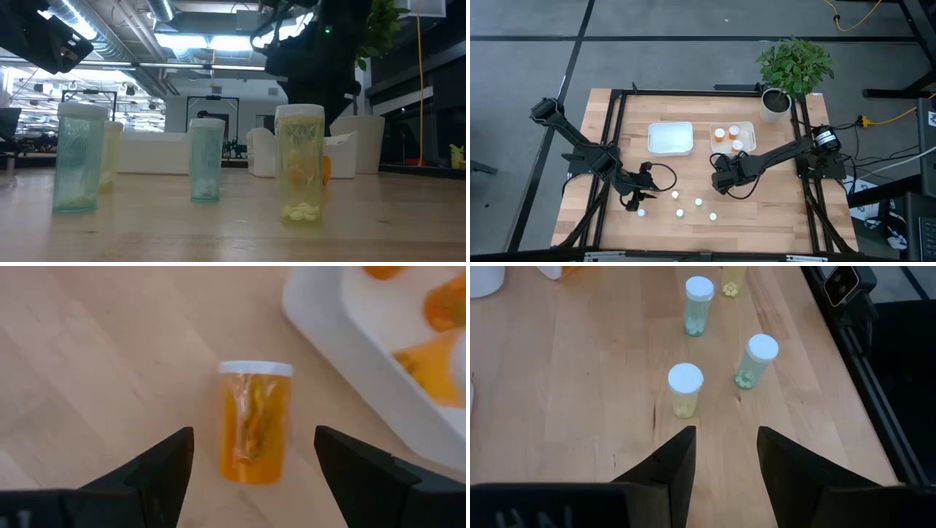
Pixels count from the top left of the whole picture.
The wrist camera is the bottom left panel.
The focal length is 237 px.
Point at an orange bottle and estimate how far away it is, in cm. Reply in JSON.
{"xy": [254, 423], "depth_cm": 12.7}
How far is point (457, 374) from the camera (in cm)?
11.3
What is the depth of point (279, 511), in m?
0.168
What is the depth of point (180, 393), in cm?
16.0
